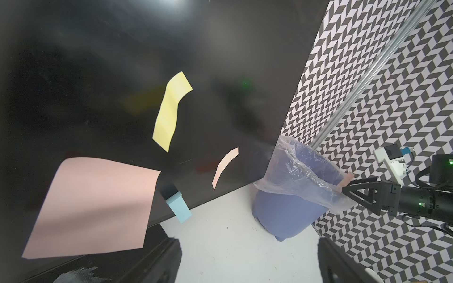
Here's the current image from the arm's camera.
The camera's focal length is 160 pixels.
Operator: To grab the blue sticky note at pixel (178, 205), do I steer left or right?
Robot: The lateral correction needed for the blue sticky note at pixel (178, 205) is to the left.
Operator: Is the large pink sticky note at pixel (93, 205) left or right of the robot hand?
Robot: With respect to the fingers, the large pink sticky note at pixel (93, 205) is located on the left.
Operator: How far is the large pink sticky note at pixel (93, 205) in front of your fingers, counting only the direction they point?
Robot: Counting only the direction the gripper points, the large pink sticky note at pixel (93, 205) is ahead of the jaw tips by 1.7 in.
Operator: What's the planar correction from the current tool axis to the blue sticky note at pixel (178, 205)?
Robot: The in-plane displacement from the gripper axis to the blue sticky note at pixel (178, 205) amounts to 3.3 in to the left and 3.3 in down.
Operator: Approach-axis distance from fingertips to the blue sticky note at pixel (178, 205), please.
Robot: The axial distance from the jaws to the blue sticky note at pixel (178, 205) is 4.2 in.
